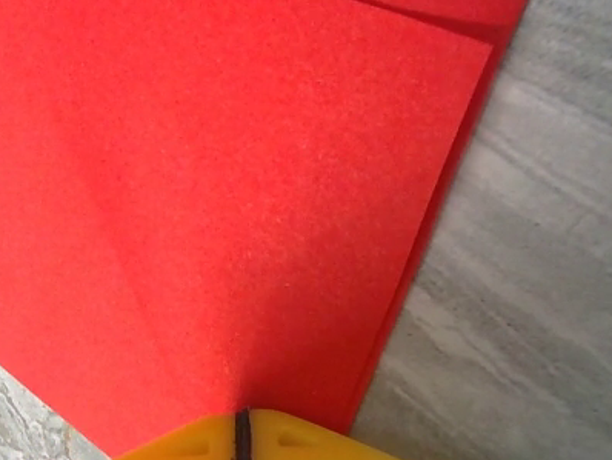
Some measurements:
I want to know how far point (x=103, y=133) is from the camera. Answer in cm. It's roughly 9.3 centimetres from the lens.
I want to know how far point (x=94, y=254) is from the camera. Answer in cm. It's roughly 10.2 centimetres from the lens.
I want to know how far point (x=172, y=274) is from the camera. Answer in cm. It's roughly 9.3 centimetres from the lens.
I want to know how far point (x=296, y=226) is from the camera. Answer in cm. It's roughly 8.0 centimetres from the lens.
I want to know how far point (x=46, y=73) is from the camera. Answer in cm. It's roughly 9.6 centimetres from the lens.
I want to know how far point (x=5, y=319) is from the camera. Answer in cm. It's roughly 12.0 centimetres from the lens.
